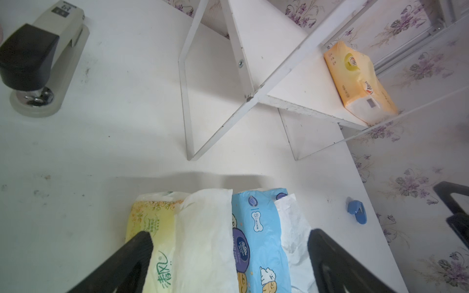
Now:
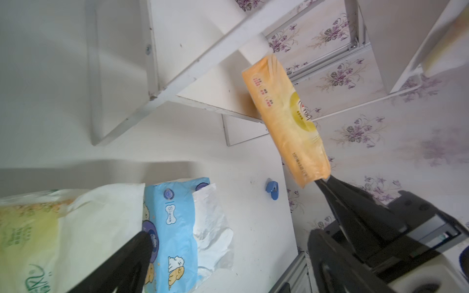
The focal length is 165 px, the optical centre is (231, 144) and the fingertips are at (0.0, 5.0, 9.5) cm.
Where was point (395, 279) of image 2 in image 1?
out of view
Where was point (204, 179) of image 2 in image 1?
[281, 189]
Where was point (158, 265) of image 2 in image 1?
[251, 274]
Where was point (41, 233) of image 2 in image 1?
[164, 225]
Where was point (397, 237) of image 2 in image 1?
out of view
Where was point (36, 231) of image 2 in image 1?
[162, 223]
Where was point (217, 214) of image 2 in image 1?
[302, 227]
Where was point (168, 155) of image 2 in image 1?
[243, 169]
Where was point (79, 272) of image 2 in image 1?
[190, 266]
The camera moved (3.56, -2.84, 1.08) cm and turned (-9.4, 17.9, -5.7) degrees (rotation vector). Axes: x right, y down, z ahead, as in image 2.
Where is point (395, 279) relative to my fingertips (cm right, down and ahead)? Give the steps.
Match in image 1: out of view, so can't triangulate
Estimated depth ≈ 13.7 cm
Right of the camera ≈ 13.7 cm
Down from the camera ≈ 10.5 cm
Offset = (right, down, depth) − fingertips = (13.7, 10.5, 13.7) − (0.0, 5.0, 9.5) = (13.7, 5.5, 4.2) cm
Between the fingers? no
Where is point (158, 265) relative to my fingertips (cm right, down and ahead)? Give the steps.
Match in image 1: (251, 274)
Lens distortion: small
Without the rotation = (251, 274) rotated by (9.4, -17.9, 5.7) degrees = (189, 236)
Shift in x = 189 − 158 = 31 px
Pixels from centre = 189 − 231 = -42 px
Depth = (focal length × move right − pixels from centre × move ahead) / shift = (165 × 3.56 − (-42) × 1.08) / 31 = (587.4 − (-45.36)) / 31 = 632.76 / 31 = 20.4 cm
Right of the camera ≈ -9.0 cm
Down from the camera ≈ 14.0 cm
Offset = (right, down, depth) − fingertips = (-9.0, 14.0, 20.4) − (0.0, 5.0, 9.5) = (-9.0, 9.0, 10.9) cm
Between the fingers? no
